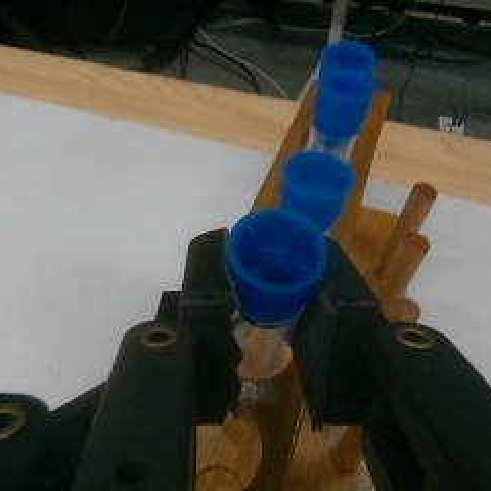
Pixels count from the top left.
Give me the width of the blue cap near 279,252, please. 1.8 cm, roughly.
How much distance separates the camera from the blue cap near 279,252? Maybe 8.7 cm.
